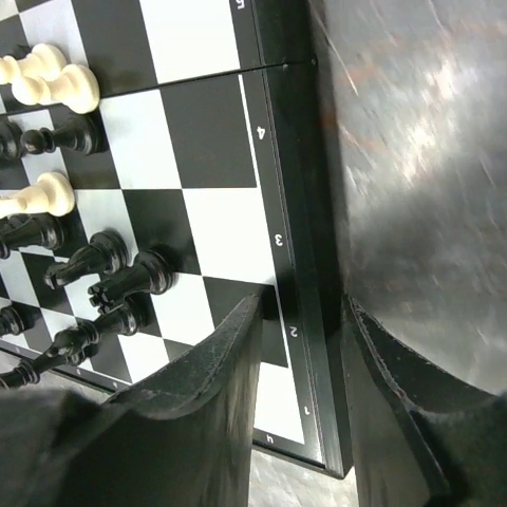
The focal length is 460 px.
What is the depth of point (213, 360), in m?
0.093
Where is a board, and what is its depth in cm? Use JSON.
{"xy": [201, 182], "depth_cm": 14.4}
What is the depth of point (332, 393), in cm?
15.2
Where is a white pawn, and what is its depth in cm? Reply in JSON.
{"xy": [73, 90], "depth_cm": 14.9}
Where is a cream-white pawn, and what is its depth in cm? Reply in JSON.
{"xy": [45, 198], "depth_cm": 17.9}
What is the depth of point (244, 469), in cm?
10.3
